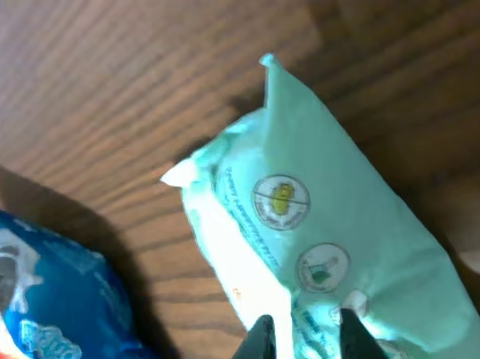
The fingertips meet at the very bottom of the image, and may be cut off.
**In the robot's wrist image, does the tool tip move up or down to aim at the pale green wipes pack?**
up

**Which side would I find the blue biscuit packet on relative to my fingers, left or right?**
left

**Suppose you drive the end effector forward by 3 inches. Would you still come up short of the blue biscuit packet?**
No

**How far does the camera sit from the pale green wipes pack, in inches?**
4

